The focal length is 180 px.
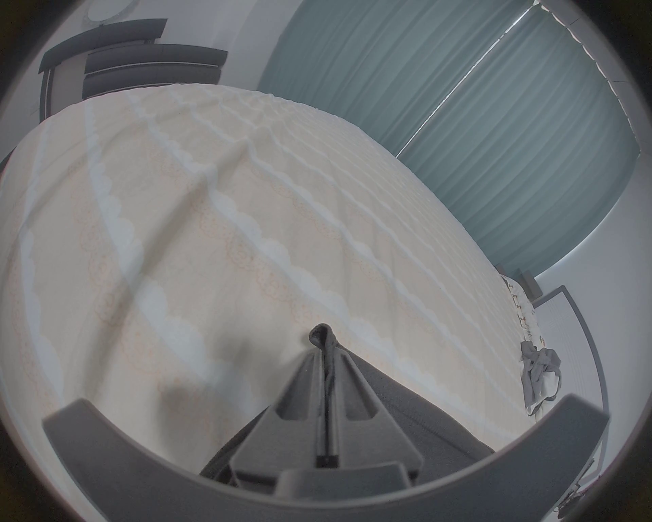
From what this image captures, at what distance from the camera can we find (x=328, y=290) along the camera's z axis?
0.12 m

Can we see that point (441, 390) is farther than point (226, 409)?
Yes

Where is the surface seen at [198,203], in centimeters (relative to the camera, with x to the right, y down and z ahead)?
(-8.8, -4.0, 10.3)

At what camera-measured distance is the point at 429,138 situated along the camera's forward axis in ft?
3.38

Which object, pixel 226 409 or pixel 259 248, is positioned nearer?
pixel 226 409

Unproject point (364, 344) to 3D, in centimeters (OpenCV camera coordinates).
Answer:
(2.7, 5.8, 11.5)

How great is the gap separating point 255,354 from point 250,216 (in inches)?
3.73

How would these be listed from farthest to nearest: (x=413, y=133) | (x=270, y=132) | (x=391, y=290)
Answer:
1. (x=413, y=133)
2. (x=270, y=132)
3. (x=391, y=290)

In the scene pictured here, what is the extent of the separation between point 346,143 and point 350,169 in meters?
0.21

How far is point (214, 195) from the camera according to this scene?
4.53 inches

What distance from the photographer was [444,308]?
204mm

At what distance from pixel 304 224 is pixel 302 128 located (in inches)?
11.92

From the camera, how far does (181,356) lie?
60mm

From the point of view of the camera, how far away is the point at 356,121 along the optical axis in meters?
1.21

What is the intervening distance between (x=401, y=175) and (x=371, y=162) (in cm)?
24.7

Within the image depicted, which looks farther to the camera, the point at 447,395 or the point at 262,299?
the point at 447,395

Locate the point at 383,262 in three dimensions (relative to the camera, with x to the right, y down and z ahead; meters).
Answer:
(0.061, 0.001, 0.181)

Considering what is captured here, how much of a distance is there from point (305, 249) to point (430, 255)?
0.771 feet

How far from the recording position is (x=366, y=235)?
0.633ft

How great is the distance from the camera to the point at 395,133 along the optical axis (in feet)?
3.70

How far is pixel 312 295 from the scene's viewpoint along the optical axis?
0.12 metres

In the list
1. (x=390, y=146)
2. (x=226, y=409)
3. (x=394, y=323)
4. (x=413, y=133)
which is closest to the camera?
(x=226, y=409)

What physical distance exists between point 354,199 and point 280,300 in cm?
17.9
